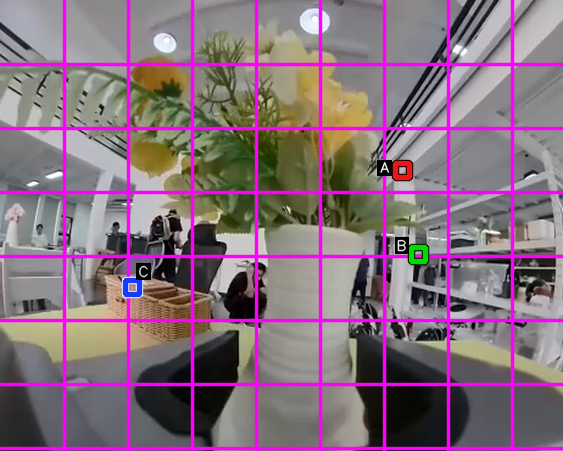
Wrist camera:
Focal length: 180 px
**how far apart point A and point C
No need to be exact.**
~10 feet

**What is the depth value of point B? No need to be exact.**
~6 feet

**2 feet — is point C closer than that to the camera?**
yes

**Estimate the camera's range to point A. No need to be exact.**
~8 feet

